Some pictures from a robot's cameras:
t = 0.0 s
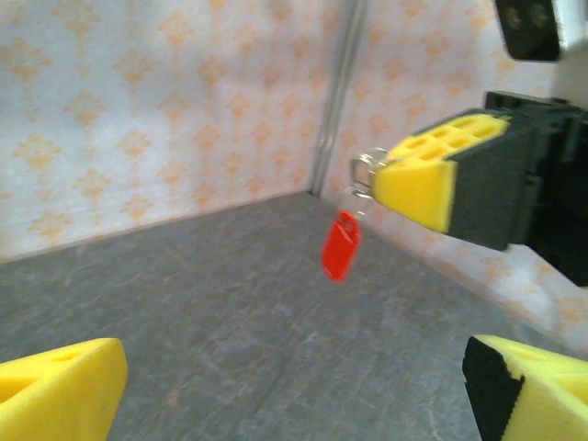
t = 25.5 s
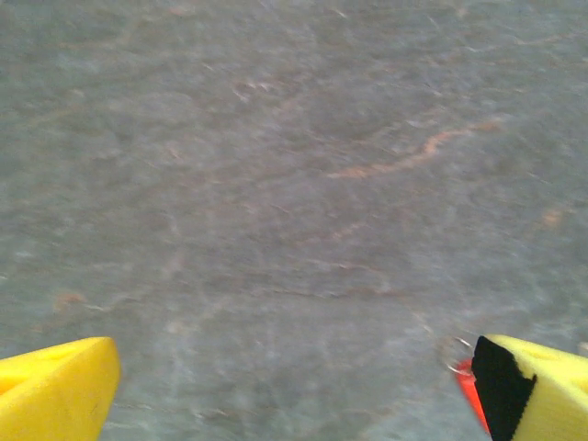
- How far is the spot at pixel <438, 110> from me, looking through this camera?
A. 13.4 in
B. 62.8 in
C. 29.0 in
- A
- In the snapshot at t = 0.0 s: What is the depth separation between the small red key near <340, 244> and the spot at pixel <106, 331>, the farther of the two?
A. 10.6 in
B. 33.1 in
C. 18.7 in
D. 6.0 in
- A
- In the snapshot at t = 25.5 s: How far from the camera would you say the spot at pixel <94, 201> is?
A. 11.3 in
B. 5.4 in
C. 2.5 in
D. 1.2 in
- A
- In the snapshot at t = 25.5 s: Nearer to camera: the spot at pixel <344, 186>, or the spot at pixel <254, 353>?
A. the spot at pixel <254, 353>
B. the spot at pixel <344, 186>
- A
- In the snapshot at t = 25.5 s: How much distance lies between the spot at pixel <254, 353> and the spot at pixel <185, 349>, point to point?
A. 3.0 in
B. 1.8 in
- B
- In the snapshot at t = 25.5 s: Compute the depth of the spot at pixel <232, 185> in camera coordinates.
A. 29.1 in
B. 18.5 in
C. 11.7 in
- C
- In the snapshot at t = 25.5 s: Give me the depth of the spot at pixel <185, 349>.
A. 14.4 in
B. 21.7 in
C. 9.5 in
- C
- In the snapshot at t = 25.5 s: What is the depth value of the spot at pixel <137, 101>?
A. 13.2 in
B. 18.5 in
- A
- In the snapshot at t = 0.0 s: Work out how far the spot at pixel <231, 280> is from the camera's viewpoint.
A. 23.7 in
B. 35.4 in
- A
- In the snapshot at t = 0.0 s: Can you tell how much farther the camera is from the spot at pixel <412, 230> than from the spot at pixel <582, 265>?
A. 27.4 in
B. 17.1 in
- A
